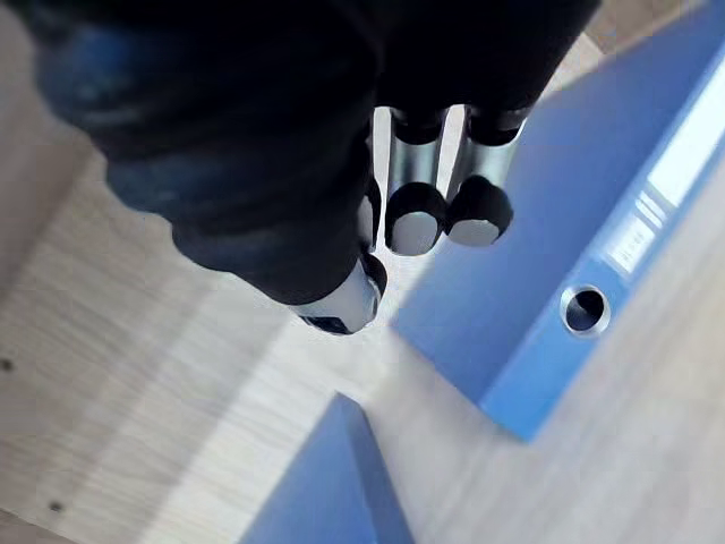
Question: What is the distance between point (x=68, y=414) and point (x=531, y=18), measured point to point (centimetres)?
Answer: Just about 45.2 centimetres.

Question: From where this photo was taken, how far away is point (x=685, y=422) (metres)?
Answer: It's 0.136 metres away.

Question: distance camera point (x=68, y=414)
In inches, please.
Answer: It's 13.2 inches away.

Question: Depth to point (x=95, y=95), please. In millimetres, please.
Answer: Maybe 42 millimetres.

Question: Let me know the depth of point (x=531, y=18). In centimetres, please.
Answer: Looks like 6.0 centimetres.

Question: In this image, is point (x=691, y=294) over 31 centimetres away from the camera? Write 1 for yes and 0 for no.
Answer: 0

